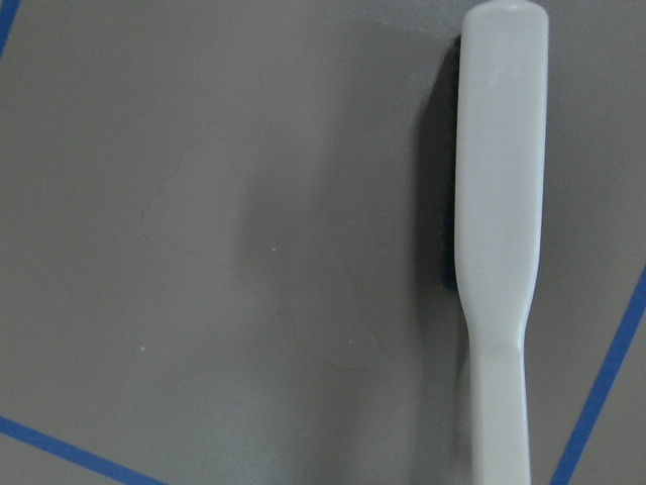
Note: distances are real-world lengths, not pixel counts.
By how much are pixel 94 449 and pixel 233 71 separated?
24.3 centimetres

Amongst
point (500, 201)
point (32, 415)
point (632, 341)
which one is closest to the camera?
point (500, 201)

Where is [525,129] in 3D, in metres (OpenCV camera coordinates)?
(0.092, -0.051, 0.213)

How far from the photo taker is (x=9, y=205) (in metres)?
0.279

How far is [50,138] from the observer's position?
275 mm

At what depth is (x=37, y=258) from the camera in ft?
0.919

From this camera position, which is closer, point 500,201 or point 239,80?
point 500,201

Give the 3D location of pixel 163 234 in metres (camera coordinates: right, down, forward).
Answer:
(-0.095, -0.004, 0.276)

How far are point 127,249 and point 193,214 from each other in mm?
45

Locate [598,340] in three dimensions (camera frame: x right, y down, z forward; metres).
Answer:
(0.157, 0.057, 0.267)

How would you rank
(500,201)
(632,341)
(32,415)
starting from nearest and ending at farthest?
(500,201) < (632,341) < (32,415)

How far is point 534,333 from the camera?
0.882 ft

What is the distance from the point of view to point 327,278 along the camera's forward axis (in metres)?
0.273

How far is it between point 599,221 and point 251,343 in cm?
21.1

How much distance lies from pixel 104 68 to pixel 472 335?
0.251 metres

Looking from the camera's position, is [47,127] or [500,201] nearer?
[500,201]

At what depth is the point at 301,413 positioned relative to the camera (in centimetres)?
27.8

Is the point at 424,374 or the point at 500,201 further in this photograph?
the point at 424,374

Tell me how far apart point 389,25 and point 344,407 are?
0.221 meters

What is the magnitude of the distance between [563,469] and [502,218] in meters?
0.165

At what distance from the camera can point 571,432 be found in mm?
271

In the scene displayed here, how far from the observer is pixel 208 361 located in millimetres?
279

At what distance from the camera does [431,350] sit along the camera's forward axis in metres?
0.272
